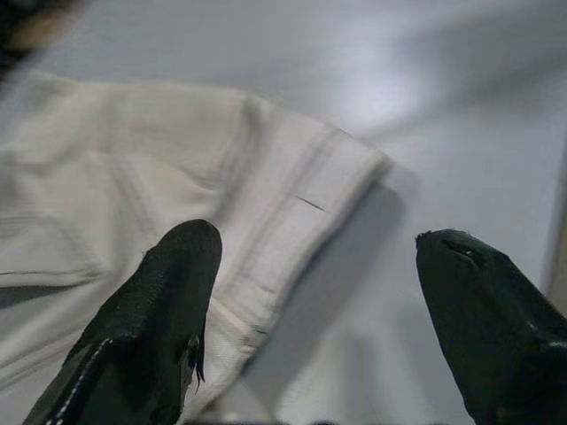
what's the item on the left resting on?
a smooth pale grey surface
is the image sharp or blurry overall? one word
blurry
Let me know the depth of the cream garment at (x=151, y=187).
21.9 centimeters
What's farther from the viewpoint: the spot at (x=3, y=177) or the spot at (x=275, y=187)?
the spot at (x=3, y=177)
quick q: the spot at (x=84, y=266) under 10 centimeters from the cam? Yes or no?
no
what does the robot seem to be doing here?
handling or folding a garment
